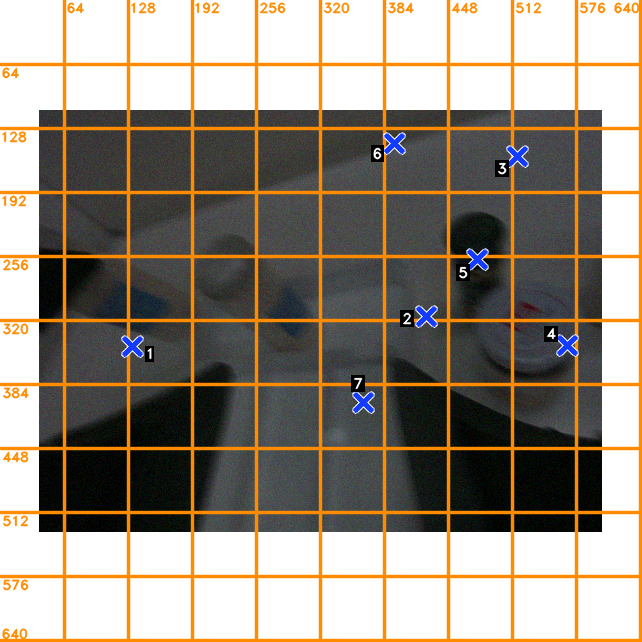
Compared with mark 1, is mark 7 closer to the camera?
yes
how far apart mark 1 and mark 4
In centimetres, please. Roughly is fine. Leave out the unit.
57
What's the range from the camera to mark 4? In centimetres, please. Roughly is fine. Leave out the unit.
20
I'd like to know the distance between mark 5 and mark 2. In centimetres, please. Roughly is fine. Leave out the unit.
11
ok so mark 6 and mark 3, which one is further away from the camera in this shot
mark 6
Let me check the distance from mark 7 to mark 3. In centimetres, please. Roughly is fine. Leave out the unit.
34
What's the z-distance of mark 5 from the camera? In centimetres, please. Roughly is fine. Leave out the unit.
25
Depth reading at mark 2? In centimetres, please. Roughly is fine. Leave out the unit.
35
